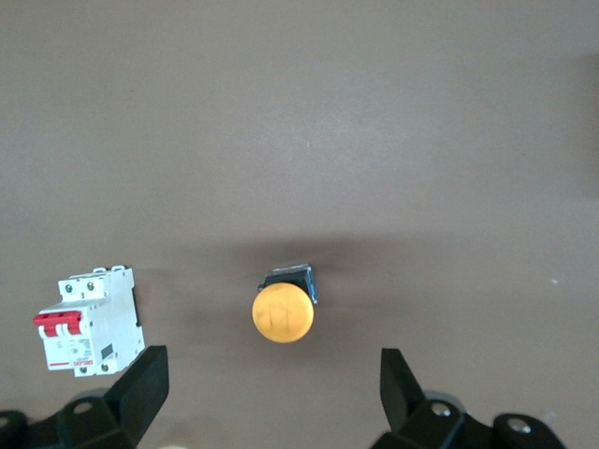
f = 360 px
Distance of the breaker @ x=89, y=320 from the lens? Answer in centimeters. Answer in JSON.
Answer:
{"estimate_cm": 25.3}
Depth estimate for the yellow button @ x=283, y=311, please. Answer in centimeters. Answer in JSON.
Answer:
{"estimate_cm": 23.1}
I'd like the distance from the camera to pixel x=401, y=25. Answer in centimeters. Answer in JSON.
Answer:
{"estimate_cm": 28.2}
Nearer to camera: pixel x=145, y=402, or pixel x=4, y=174? Answer in JSON.
Answer:
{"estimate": "pixel x=145, y=402"}
camera to pixel x=207, y=235 distance pls
Answer in centimeters. Answer in JSON.
Answer:
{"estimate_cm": 30.8}
